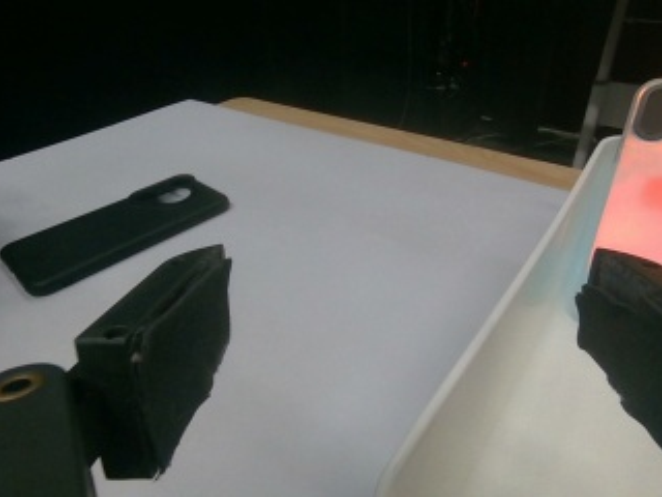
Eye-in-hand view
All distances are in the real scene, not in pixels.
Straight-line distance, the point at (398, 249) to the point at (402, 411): 14.1 cm.
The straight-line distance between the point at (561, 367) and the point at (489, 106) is 198.5 cm.
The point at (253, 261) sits 33.9 cm from the camera.
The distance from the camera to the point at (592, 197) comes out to 25.8 cm.
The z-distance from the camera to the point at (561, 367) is 23.8 cm.
